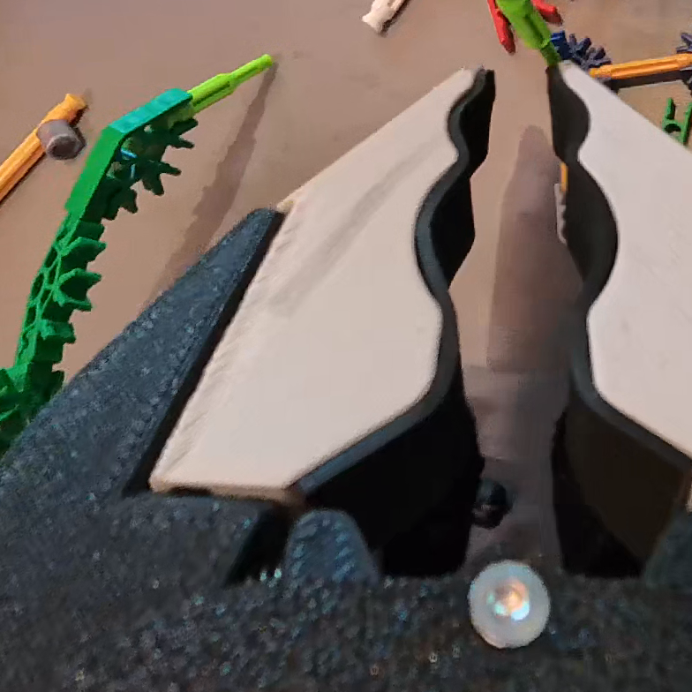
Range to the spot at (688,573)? ~2.3 inches
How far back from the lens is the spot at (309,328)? ~3.3 inches
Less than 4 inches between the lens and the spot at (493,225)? no
